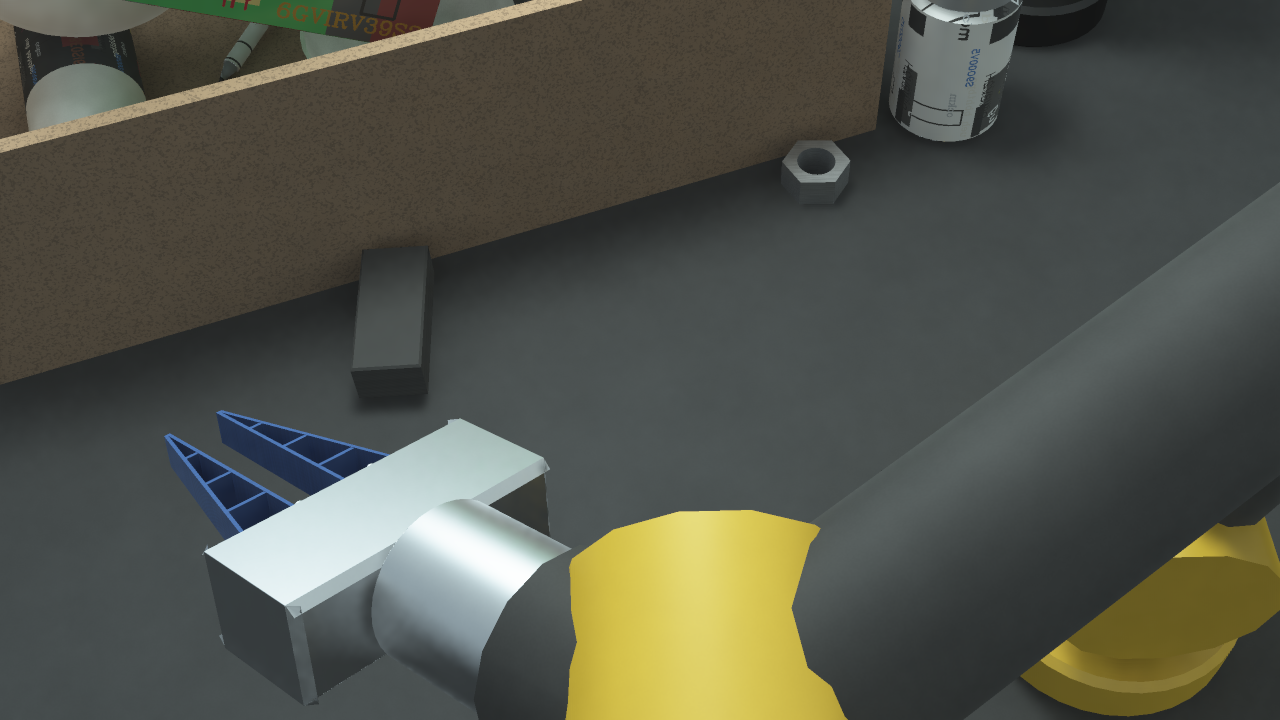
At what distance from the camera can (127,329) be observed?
0.862 metres

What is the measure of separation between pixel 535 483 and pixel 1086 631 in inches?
11.04

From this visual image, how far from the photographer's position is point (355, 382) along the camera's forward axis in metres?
0.829

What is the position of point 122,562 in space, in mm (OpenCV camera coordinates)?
(-285, 112, 781)

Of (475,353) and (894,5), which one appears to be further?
(894,5)

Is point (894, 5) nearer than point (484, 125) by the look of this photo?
No

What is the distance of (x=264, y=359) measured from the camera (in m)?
0.864

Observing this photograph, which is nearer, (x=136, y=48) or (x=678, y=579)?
(x=678, y=579)

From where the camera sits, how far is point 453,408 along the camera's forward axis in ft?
2.744

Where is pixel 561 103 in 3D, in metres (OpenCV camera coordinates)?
(-0.047, -0.154, 0.848)

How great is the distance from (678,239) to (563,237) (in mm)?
74

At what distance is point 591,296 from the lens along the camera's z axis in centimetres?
88.5

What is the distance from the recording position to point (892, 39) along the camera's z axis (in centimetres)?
102.2

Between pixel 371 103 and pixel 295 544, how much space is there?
0.364 metres

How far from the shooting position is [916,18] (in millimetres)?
888

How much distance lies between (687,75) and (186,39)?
41.1 cm

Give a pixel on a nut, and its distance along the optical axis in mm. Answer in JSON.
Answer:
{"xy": [815, 160], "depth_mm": 938}

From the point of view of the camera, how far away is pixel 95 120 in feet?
2.458
